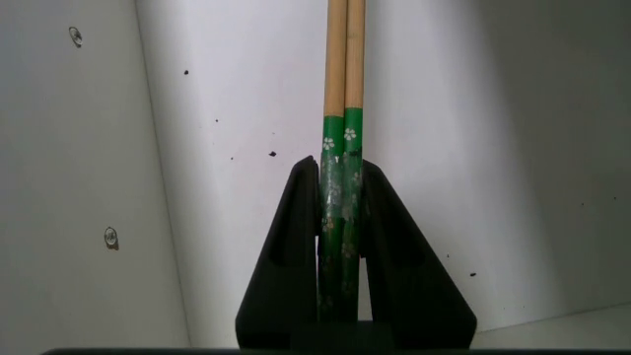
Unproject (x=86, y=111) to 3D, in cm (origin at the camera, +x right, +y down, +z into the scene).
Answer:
(-10.5, -3.2, 14.9)

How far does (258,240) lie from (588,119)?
0.716 feet

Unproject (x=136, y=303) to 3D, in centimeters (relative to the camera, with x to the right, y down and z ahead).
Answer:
(-8.5, 6.0, 15.6)

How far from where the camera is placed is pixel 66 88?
0.139 meters

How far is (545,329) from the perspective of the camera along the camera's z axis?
0.180 m

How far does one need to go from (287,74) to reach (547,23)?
169 mm

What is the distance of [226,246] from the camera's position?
20.5 centimetres

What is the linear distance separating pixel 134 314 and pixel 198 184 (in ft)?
0.275

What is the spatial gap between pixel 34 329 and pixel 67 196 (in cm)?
4.9

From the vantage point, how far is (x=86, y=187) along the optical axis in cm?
13.8

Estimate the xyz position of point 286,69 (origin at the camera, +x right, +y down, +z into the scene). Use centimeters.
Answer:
(-1.6, -7.3, 21.2)

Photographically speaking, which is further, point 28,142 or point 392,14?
point 392,14

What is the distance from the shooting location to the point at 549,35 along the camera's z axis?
199 mm

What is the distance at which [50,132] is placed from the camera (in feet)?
0.412

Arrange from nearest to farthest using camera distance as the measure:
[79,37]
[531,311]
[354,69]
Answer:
[354,69] < [79,37] < [531,311]

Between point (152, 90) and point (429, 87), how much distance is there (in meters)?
0.184

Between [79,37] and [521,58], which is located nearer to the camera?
[79,37]

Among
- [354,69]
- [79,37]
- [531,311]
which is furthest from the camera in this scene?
[531,311]

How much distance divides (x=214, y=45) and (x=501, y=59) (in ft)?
0.617

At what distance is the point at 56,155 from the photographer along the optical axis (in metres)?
0.126

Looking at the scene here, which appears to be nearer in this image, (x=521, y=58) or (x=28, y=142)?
(x=28, y=142)

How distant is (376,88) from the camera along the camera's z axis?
206 mm

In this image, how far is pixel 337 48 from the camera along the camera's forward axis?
0.110m
